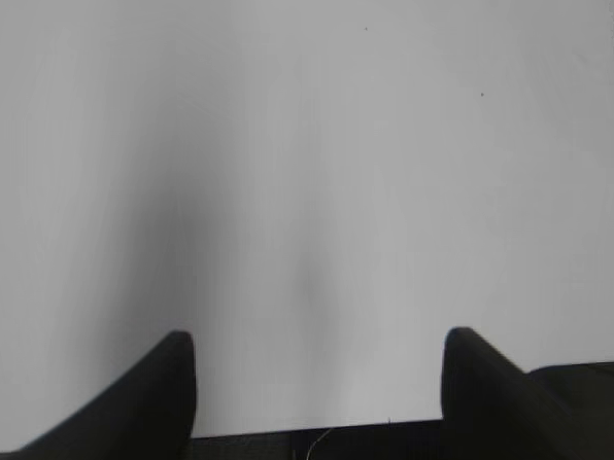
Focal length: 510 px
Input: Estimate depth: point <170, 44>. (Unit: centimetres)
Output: About 31.4 cm from the camera.
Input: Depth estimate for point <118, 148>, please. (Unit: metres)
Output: Point <118, 148> sits about 0.302 m away.
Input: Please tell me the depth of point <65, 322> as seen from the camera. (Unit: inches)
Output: 11.2 in.
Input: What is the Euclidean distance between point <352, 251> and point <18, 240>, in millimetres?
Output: My estimate is 191 mm.
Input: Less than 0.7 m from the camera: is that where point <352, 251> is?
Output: Yes
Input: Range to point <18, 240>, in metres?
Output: Approximately 0.291 m.
